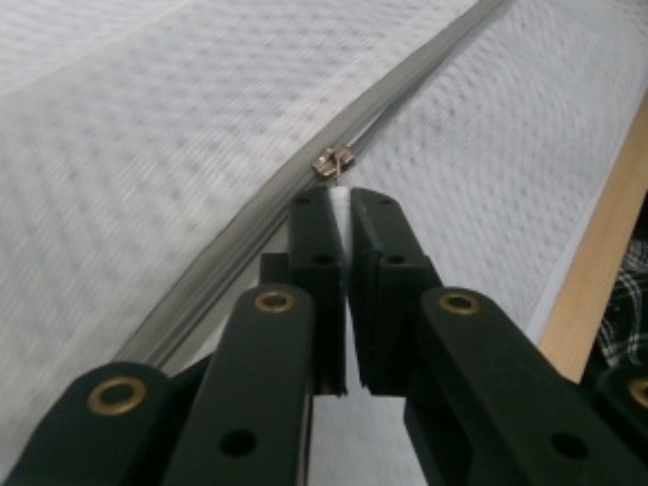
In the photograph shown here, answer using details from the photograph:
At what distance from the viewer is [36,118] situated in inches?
5.55

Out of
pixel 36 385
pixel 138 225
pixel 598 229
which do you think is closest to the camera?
pixel 36 385

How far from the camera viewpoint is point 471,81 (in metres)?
0.210

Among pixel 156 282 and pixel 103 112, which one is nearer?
pixel 156 282

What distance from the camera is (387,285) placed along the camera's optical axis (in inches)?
3.22

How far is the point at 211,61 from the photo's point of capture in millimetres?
172

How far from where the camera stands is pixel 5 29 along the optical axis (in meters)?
0.153

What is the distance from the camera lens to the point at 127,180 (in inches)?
5.41

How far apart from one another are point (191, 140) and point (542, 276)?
141mm

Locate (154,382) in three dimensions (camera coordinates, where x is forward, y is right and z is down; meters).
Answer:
(0.062, -0.022, 0.018)

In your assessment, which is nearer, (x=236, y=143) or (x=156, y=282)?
(x=156, y=282)

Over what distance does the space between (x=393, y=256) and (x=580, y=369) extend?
142 mm

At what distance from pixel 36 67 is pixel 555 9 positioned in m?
0.246

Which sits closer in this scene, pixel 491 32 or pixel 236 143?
pixel 236 143

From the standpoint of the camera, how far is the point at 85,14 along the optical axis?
0.167 m

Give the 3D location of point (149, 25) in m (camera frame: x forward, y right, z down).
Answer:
(0.172, -0.063, -0.079)

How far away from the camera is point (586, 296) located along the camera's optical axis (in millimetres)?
203

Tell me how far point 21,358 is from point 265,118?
0.102 metres

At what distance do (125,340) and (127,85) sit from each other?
90 millimetres

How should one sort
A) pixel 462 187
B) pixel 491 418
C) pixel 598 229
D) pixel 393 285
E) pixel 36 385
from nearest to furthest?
pixel 491 418 → pixel 393 285 → pixel 36 385 → pixel 462 187 → pixel 598 229

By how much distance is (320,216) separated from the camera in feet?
0.344

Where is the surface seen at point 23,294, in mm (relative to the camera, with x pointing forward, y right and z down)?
(110, -70, 12)

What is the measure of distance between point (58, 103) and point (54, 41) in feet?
0.093
